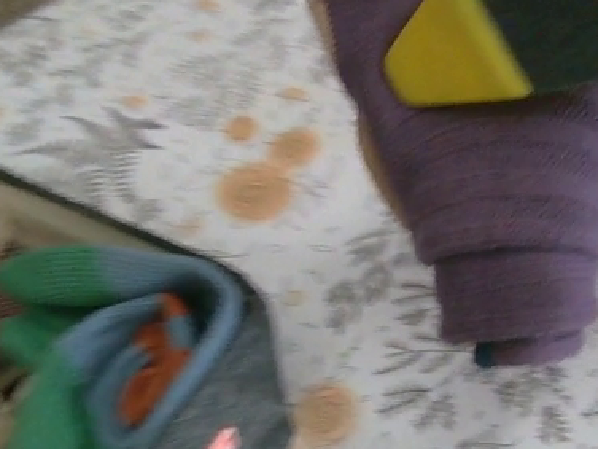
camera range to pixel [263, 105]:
41.4 cm.
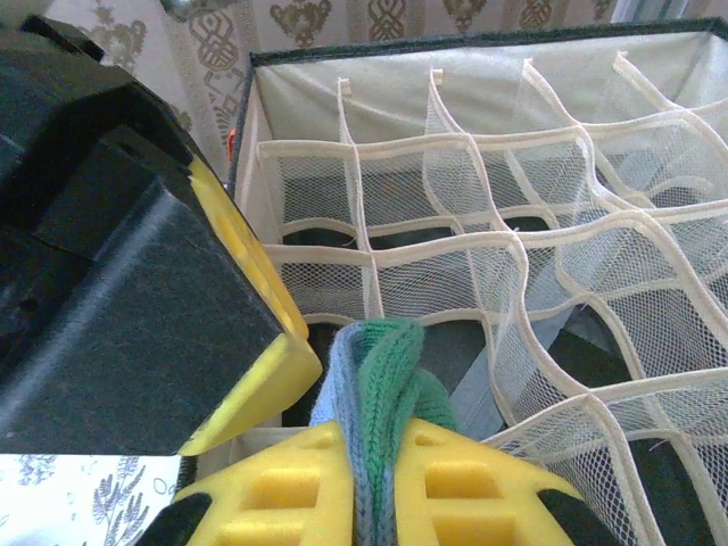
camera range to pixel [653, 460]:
19.9 cm.
